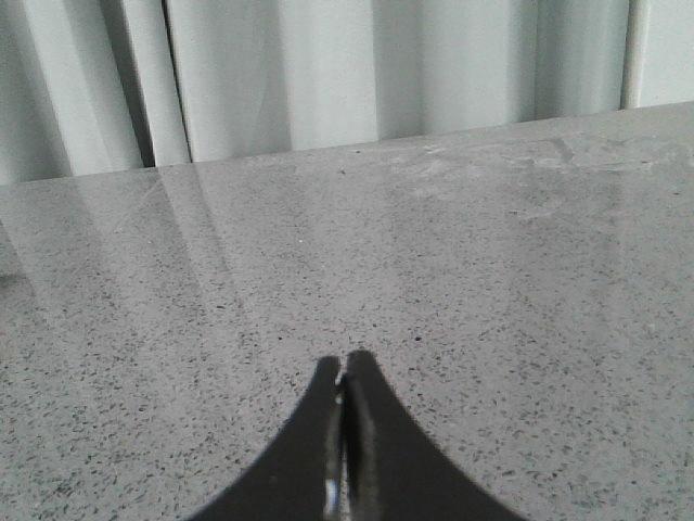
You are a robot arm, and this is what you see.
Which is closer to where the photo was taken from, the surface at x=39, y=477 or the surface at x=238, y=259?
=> the surface at x=39, y=477
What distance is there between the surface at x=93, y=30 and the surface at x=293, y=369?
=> 511 mm
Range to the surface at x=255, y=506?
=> 63 mm
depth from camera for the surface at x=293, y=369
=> 265 mm
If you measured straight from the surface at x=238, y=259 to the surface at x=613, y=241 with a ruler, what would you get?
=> 256 mm
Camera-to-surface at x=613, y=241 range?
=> 351 mm
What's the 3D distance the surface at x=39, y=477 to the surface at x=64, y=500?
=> 21 mm
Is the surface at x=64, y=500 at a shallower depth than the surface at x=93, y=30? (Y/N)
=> Y
